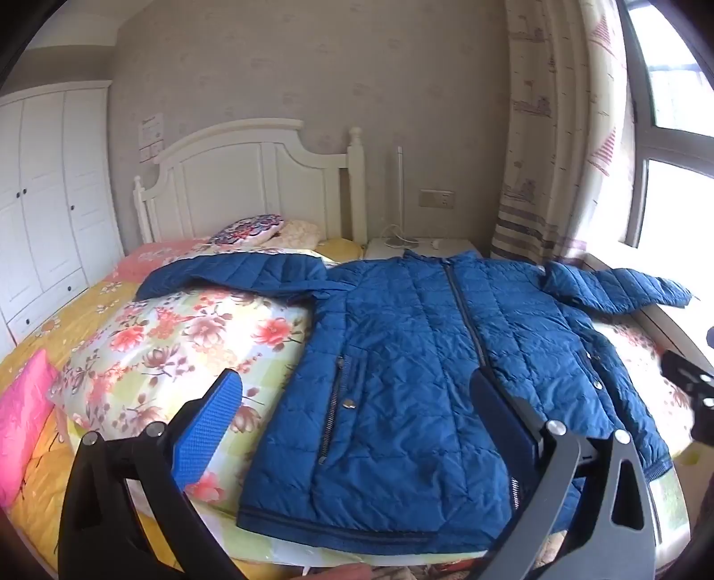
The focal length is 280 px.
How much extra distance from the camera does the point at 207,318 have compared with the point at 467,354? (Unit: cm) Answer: Approximately 6.8 centimetres.
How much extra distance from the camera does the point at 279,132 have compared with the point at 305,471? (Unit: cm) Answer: Approximately 94.8 centimetres.
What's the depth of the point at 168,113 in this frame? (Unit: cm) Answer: Approximately 115.4 centimetres.
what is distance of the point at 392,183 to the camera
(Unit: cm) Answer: Approximately 126.5 centimetres.
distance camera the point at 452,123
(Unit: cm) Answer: Approximately 108.6 centimetres.
